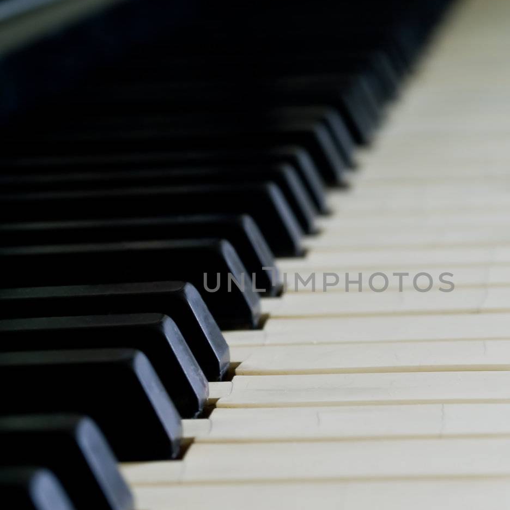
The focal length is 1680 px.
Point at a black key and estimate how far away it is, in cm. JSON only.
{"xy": [322, 121], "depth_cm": 31.9}
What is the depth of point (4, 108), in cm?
31.9
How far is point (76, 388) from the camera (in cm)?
21.1
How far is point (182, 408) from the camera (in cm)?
21.9
